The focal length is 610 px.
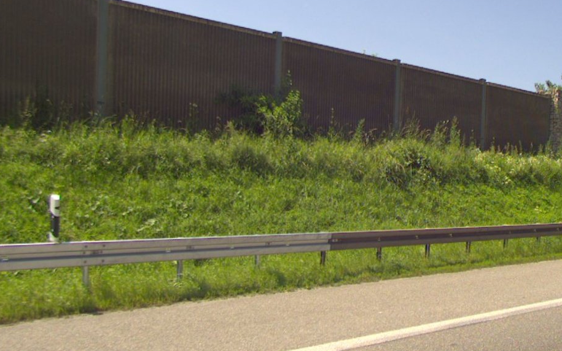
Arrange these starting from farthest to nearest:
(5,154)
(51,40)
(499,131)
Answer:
(499,131), (51,40), (5,154)

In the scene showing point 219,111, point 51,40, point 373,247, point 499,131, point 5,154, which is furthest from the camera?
point 499,131

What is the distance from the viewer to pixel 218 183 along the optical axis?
45.7 feet

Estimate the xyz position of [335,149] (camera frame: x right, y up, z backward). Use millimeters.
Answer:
(1525, 691, -16890)

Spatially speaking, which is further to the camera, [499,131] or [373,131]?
[499,131]

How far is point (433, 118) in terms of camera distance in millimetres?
21806

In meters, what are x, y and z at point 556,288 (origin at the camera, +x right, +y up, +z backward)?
(4.23, -1.68, -8.91)

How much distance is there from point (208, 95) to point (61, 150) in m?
4.77

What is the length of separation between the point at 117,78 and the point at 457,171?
1048 centimetres

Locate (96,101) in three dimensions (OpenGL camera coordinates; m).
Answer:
(-4.28, 1.66, -15.07)

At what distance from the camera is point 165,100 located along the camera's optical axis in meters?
16.0

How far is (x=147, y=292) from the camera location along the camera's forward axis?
8.30 m

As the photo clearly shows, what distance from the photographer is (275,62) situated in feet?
58.7

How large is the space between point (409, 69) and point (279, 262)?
12.9 m

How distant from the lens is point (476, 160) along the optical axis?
19.7 m

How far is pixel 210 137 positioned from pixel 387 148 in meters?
5.34

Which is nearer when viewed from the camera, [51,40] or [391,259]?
[391,259]

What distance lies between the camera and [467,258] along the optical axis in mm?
11929

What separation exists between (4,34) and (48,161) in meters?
3.24

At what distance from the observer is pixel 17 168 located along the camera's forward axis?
11.9m

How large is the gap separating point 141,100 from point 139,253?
311 inches

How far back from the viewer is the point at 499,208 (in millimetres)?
18382

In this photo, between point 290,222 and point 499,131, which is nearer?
point 290,222
